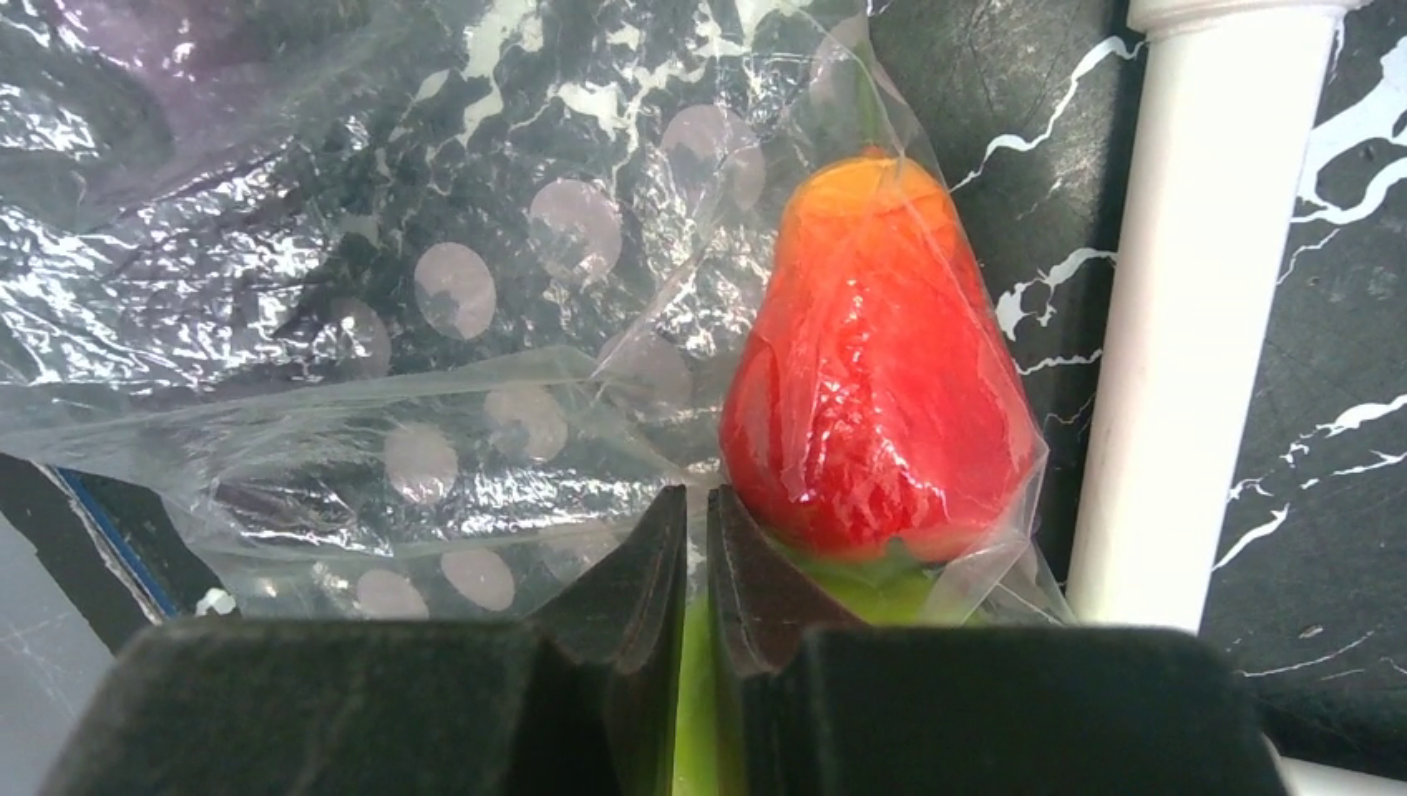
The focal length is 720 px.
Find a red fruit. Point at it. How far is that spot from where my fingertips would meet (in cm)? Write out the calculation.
Where the fingertips would meet: at (695, 497), depth ~ 14.9 cm
Red fruit: at (881, 443), depth ~ 12.3 cm
Forward = object depth - fingertip depth = 12.3 - 14.9 = -2.6 cm
Right of the fingertips ~ 3.2 cm
Down from the fingertips ~ -1.3 cm
Distance = sqrt(forward**2 + right**2 + down**2) = sqrt((-2.6)**2 + 3.2**2 + (-1.3)**2) = 4.3 cm
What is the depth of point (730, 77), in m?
0.165
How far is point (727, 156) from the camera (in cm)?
17.1
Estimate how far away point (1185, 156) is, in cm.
12.1
